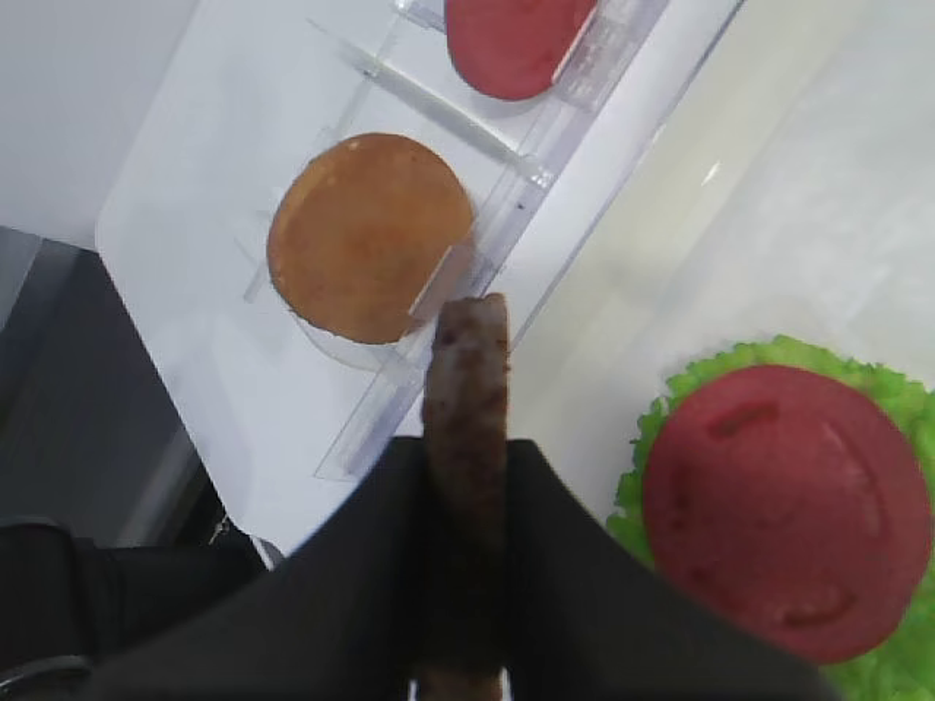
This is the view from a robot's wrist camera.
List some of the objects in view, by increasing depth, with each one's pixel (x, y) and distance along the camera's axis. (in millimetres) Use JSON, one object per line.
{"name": "red round lid", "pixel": [783, 501], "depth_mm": 206}
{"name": "brown round disc", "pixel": [352, 244], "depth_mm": 299}
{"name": "red round lid", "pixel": [513, 50], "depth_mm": 315}
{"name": "clear plastic holder", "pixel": [507, 156], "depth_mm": 345}

